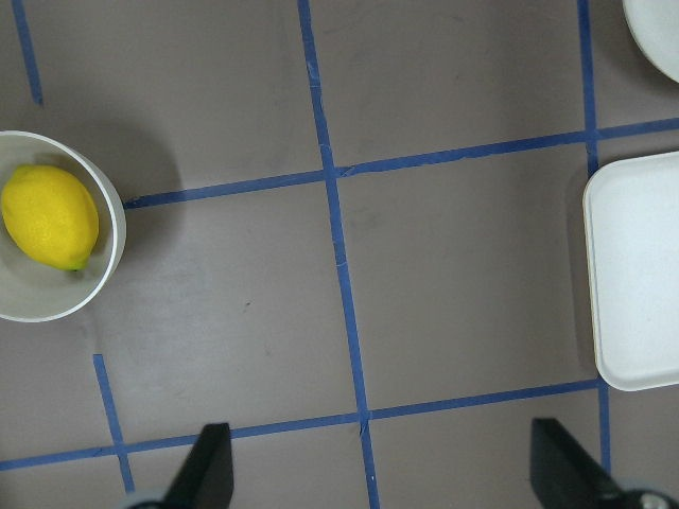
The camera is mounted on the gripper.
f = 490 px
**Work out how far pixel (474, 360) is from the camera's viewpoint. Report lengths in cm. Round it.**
Roughly 48 centimeters.

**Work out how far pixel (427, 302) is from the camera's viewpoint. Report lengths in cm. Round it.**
Roughly 47 centimeters.

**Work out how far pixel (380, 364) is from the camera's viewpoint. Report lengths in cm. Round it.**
Roughly 48 centimeters.

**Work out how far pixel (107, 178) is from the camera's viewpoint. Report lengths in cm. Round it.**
Roughly 41 centimeters.

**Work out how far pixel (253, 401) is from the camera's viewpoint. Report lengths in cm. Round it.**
Roughly 48 centimeters.

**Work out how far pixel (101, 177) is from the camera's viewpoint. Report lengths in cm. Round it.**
Roughly 39 centimeters.

